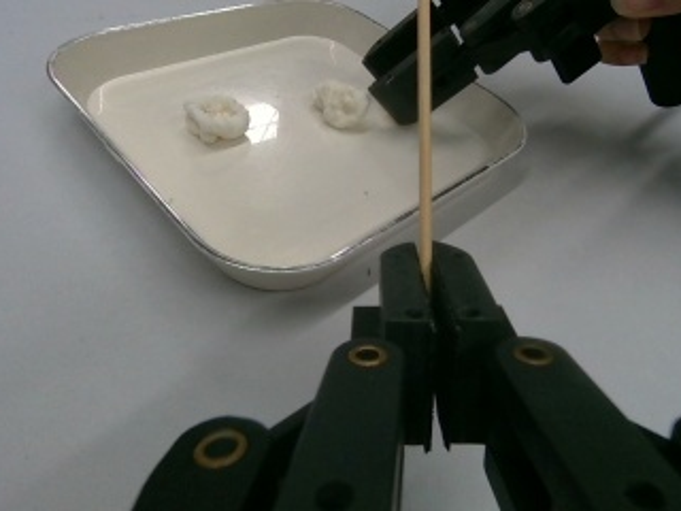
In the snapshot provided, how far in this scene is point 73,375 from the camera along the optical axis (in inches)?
4.67

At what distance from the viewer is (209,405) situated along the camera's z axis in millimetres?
117

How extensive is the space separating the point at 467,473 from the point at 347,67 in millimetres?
196

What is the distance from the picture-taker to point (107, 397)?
0.116 m

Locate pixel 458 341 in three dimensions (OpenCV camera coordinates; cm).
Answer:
(1.8, 1.3, 7.1)

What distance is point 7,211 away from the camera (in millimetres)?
150

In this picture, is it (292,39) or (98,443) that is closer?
(98,443)

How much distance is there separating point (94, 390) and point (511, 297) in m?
0.124

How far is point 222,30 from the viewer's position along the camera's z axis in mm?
223

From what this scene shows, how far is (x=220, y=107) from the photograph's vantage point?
0.593 feet

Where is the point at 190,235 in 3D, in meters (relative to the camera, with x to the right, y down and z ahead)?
(-0.041, -0.006, 0.128)

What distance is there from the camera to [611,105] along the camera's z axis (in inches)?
9.98

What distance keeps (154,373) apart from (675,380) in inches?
6.07

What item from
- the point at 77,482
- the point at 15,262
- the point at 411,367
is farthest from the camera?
the point at 15,262

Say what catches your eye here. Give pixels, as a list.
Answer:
- tray [284, 260]
- thin wooden skewer [424, 128]

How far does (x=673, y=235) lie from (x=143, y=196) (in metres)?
0.208

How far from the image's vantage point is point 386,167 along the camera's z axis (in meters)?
0.185

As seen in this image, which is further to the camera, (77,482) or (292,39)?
(292,39)
